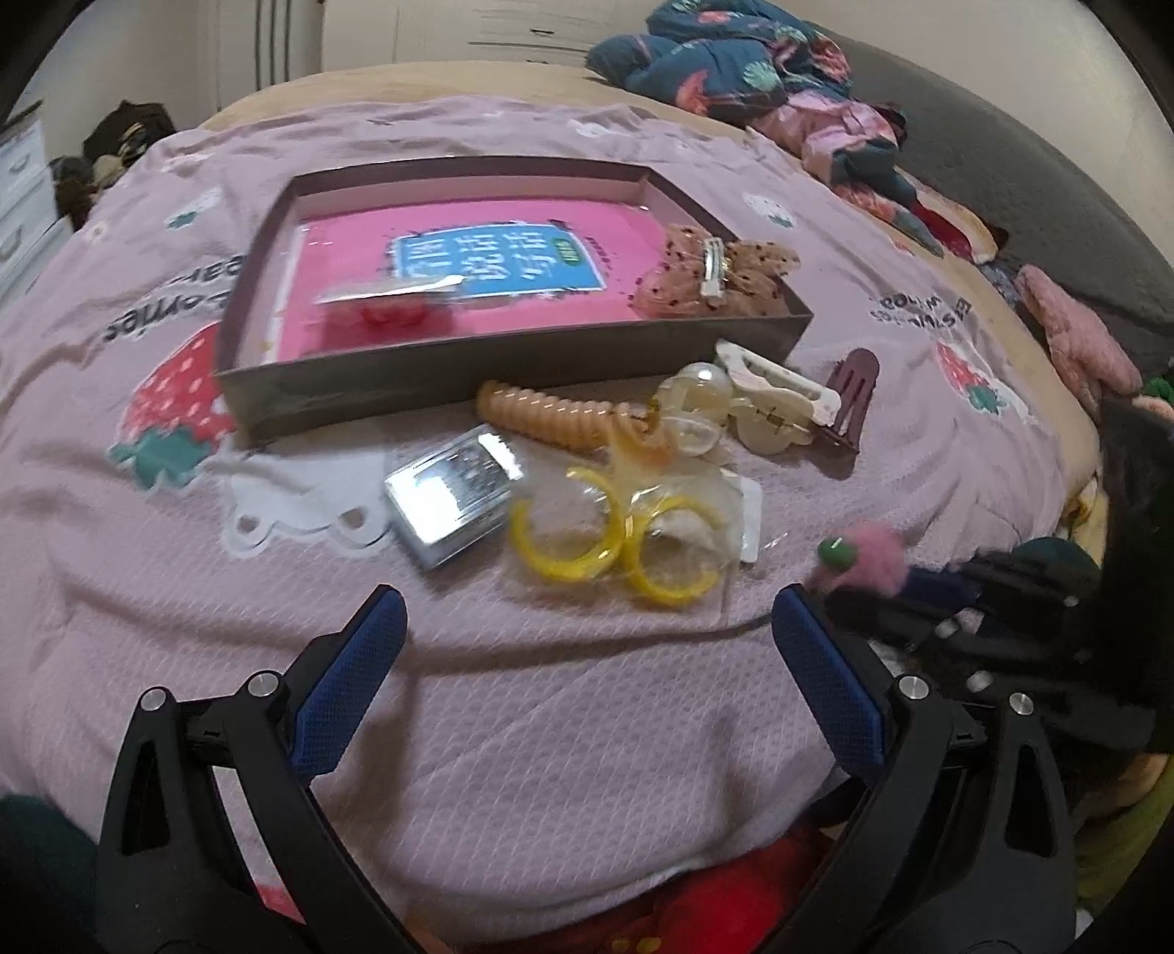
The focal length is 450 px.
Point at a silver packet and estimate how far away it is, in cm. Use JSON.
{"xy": [451, 492], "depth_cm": 14.3}
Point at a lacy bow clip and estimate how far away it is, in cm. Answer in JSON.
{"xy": [715, 275], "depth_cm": 23.2}
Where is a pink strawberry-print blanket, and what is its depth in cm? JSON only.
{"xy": [513, 734], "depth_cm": 11.9}
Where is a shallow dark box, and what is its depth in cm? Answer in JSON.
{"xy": [513, 360], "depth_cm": 17.7}
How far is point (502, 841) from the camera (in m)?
0.099
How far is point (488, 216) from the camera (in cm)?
29.2
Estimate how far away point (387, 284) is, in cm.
19.6
